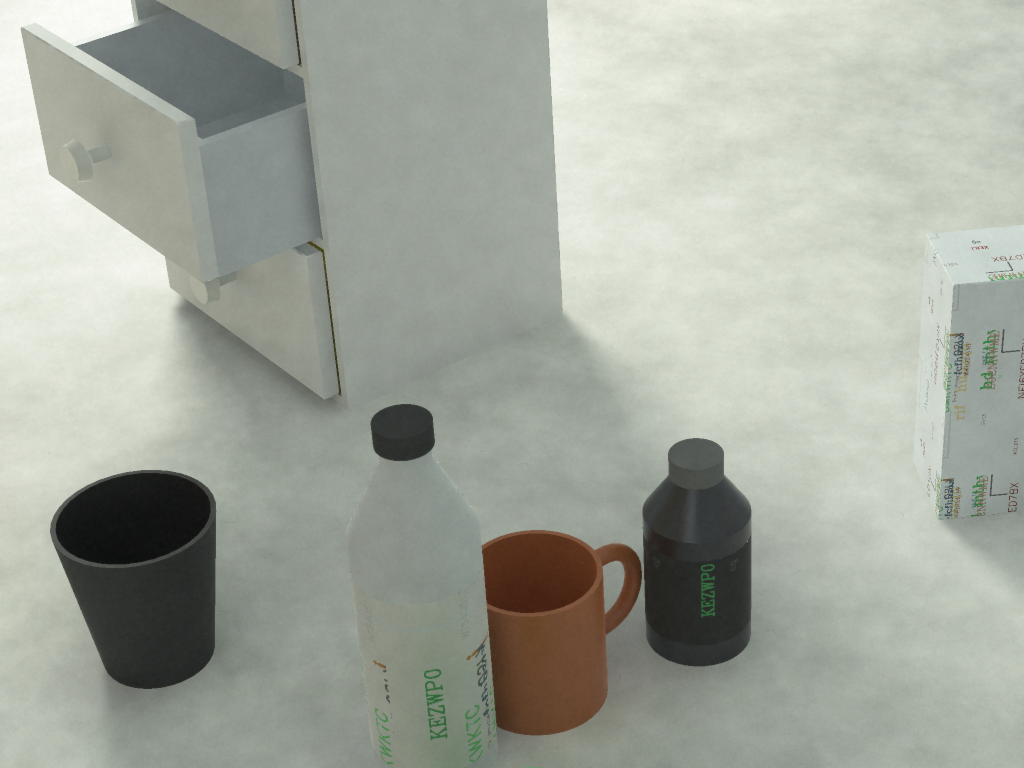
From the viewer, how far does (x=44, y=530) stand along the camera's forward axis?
1309mm

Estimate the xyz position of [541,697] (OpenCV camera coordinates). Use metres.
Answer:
(0.016, 0.166, 1.109)

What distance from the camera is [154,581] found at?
1123 mm

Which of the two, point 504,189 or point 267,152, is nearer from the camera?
point 267,152

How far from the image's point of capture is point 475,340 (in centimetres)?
145.2

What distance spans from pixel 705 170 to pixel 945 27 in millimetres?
349

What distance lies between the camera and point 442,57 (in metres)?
1.333

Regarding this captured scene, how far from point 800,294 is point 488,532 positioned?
348 millimetres

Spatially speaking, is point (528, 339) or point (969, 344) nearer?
point (969, 344)

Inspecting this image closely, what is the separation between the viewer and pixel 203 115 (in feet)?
4.883

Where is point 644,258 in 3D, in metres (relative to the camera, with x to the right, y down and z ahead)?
(0.099, -0.093, 1.557)

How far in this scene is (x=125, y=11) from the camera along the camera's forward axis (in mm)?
2027

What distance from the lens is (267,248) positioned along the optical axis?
4.341 ft

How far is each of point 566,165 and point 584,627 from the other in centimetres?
66.9

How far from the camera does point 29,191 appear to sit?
1.710 metres

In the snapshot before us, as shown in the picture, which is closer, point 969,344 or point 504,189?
point 969,344

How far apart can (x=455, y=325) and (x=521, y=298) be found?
5.7 cm
